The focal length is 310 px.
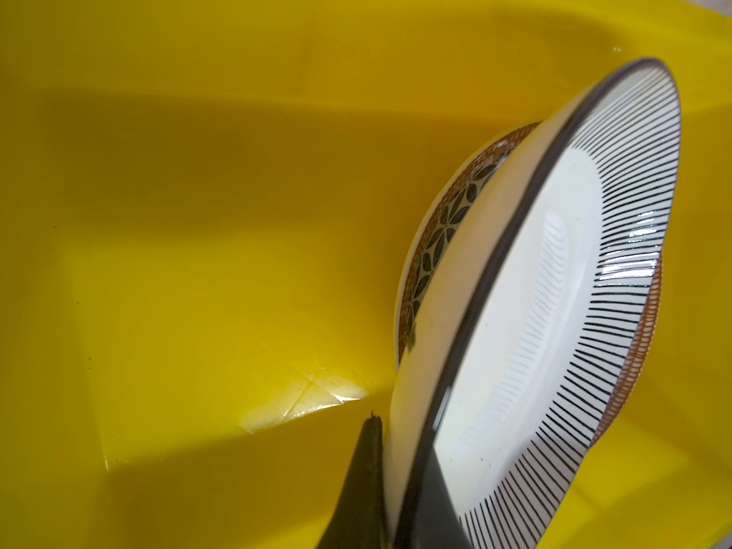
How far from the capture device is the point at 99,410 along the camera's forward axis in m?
0.142

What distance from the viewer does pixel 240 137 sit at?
0.142 metres

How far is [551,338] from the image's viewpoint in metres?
0.174

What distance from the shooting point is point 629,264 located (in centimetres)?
16.5

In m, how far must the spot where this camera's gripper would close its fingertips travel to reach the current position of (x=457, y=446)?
0.070

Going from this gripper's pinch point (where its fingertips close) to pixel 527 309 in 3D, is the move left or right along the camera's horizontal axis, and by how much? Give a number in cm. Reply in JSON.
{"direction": "right", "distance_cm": 7.4}

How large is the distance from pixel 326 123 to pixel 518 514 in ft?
0.711

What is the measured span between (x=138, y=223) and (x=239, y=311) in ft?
0.176

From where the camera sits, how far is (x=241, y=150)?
0.468ft

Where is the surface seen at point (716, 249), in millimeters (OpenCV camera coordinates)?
(226, -15, 180)

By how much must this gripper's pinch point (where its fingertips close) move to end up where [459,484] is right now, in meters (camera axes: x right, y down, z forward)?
(0.039, 0.048, 0.056)

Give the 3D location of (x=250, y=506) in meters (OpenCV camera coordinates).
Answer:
(-0.060, 0.115, 0.174)

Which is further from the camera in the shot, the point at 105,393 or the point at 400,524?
the point at 105,393

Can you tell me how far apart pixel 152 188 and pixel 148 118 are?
2.6cm

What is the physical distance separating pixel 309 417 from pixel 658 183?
0.209 m

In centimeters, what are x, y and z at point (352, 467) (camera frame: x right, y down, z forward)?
(-0.3, 4.2, 7.4)

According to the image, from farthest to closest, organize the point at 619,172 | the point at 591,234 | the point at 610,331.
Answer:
the point at 610,331 > the point at 591,234 > the point at 619,172

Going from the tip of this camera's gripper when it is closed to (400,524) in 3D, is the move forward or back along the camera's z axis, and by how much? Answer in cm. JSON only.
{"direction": "back", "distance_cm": 3.2}

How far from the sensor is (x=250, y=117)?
0.463 feet

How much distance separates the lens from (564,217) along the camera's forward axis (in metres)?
0.138

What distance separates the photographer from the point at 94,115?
12.5cm

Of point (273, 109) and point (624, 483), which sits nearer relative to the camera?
point (273, 109)

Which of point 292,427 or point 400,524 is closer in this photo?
point 400,524

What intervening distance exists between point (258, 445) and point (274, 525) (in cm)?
4.7

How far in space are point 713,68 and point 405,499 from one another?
0.229 meters

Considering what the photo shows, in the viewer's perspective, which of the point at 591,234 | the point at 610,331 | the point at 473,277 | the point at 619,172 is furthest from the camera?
the point at 610,331

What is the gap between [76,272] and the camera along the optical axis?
0.131 m
